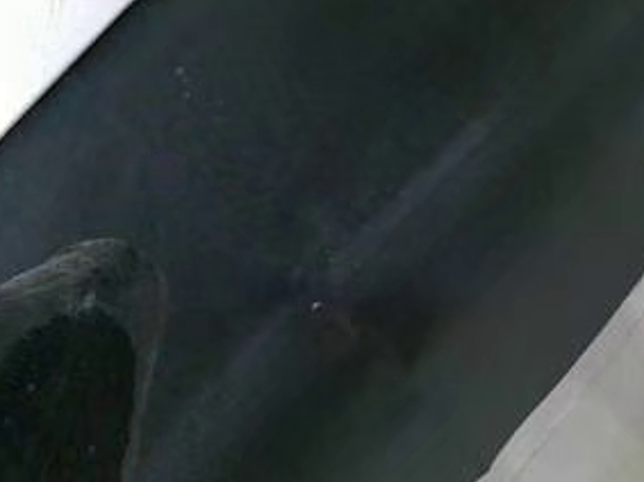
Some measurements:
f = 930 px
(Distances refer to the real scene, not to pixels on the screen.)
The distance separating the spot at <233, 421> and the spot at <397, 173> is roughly 6.3 cm.
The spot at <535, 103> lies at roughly 21.3 cm from the camera.
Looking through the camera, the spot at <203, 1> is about 23.8 cm away.
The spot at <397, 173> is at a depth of 20.8 cm.
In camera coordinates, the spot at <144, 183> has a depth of 22.3 cm.
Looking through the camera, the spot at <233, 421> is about 19.9 cm away.
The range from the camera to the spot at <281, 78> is 22.4 cm.
